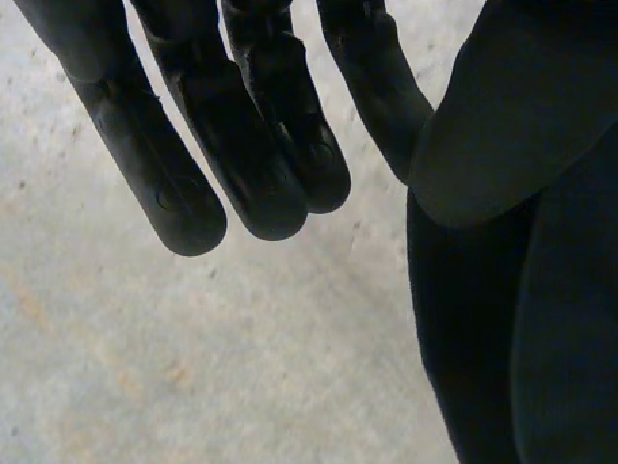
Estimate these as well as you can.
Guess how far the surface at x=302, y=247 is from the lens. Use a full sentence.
Seen from the camera, the surface at x=302, y=247 lies at a depth of 76.7cm.
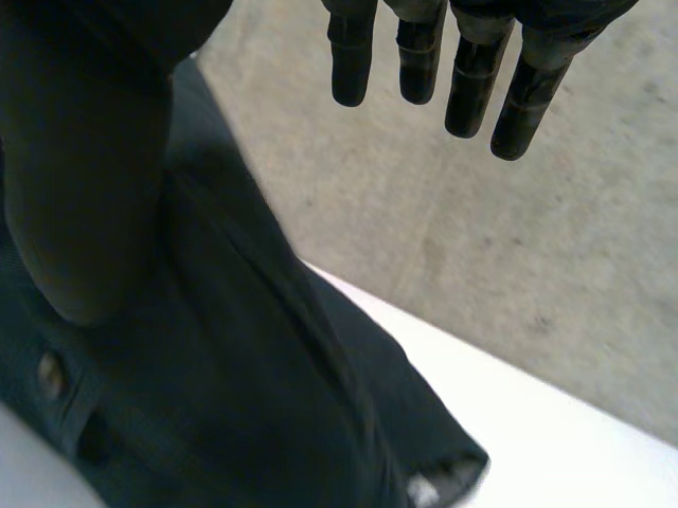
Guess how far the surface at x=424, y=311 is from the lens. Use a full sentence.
Seen from the camera, the surface at x=424, y=311 lies at a depth of 65.9cm.
